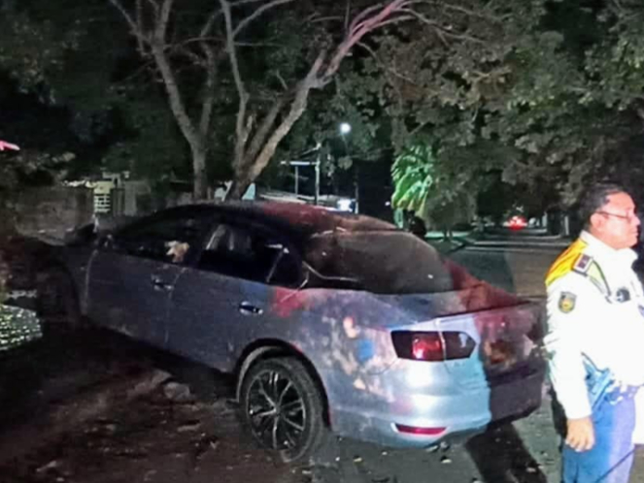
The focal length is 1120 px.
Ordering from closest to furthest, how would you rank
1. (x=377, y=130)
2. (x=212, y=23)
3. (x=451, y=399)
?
(x=451, y=399)
(x=212, y=23)
(x=377, y=130)

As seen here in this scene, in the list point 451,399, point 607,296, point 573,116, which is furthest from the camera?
point 573,116

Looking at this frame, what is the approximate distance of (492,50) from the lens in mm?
13297

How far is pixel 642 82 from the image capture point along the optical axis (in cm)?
1456

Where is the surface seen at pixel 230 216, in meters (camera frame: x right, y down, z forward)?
(-0.63, -0.17, 7.73)

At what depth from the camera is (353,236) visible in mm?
7231

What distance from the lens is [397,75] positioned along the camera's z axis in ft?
48.1

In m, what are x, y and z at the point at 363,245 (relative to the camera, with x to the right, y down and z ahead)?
(0.26, 0.03, 7.16)

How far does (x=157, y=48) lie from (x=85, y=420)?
21.2ft

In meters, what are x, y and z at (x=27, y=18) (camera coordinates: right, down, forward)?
(-3.06, -2.32, 11.53)

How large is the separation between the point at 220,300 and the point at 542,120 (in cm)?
1621

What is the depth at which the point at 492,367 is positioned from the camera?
6558 millimetres

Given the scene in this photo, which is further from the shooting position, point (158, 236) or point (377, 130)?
point (377, 130)

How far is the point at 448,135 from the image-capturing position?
58.5 ft

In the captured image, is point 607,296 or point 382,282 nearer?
point 607,296

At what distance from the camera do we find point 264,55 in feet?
50.1

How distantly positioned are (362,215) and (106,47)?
7.14 metres

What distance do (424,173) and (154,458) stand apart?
22.7m

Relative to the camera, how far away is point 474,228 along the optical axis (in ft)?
211

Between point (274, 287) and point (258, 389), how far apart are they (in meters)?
0.66

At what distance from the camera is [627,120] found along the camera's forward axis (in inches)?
1008

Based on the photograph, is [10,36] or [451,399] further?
[10,36]

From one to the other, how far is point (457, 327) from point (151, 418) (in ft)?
9.11
